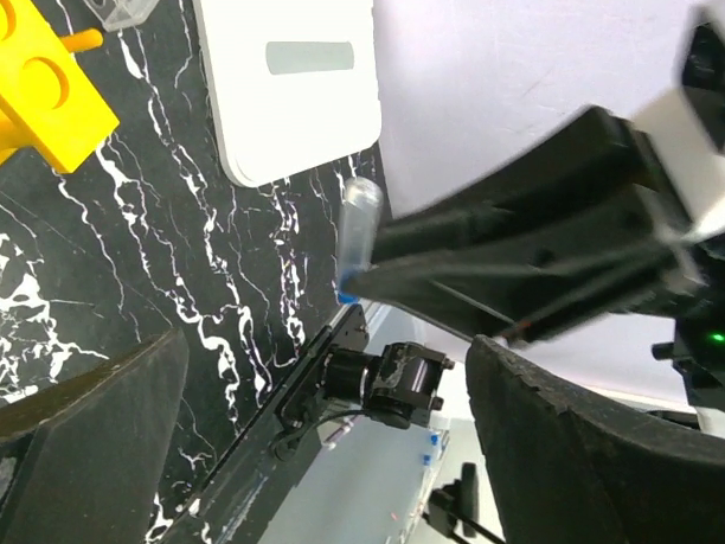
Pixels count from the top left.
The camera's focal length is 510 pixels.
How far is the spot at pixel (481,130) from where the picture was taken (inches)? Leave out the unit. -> 26.3
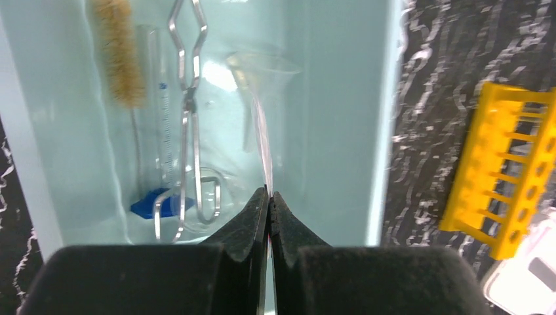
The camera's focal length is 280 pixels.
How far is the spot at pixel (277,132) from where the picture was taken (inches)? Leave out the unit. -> 12.5
